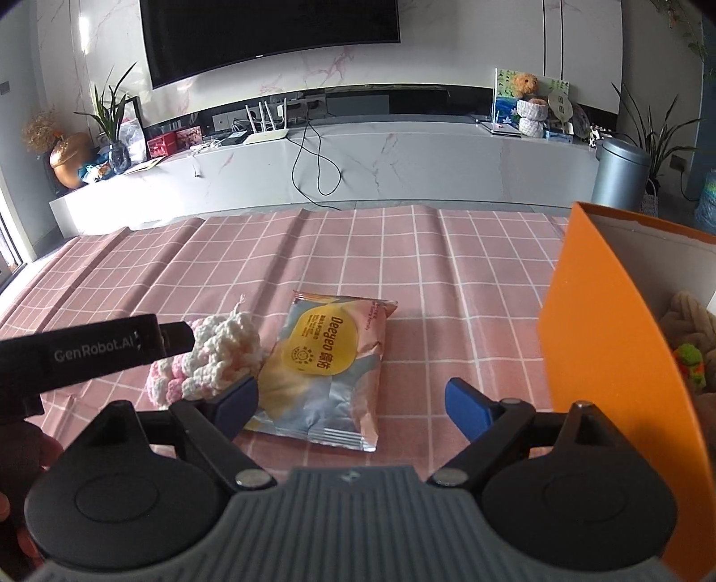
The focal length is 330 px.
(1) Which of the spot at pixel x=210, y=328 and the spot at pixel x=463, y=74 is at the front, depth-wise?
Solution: The spot at pixel x=210, y=328.
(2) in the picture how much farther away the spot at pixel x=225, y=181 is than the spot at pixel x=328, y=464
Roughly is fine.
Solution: 118 cm.
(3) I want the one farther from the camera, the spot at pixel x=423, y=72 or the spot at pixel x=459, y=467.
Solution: The spot at pixel x=423, y=72.
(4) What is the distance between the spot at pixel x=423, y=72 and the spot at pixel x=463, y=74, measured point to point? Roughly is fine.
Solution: 18 cm.
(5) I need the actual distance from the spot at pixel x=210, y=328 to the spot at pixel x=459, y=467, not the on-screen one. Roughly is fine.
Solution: 20 cm.
